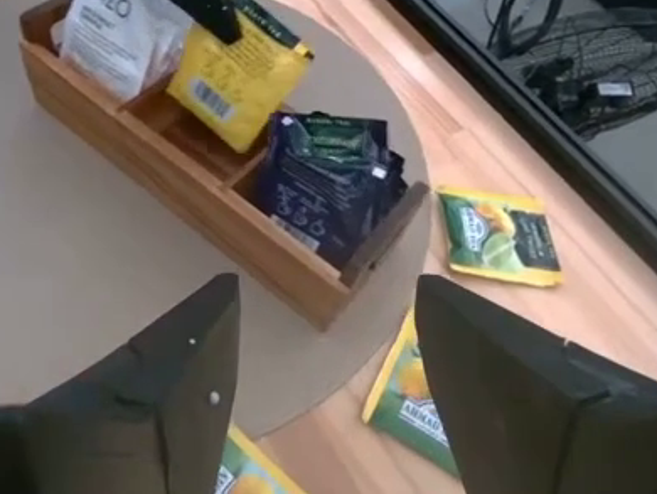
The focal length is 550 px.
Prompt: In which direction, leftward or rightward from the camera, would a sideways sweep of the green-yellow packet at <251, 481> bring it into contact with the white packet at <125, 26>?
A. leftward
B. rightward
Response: A

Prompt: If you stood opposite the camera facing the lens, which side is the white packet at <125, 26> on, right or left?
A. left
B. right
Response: B

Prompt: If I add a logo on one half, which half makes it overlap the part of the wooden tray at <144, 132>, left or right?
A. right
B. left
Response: B

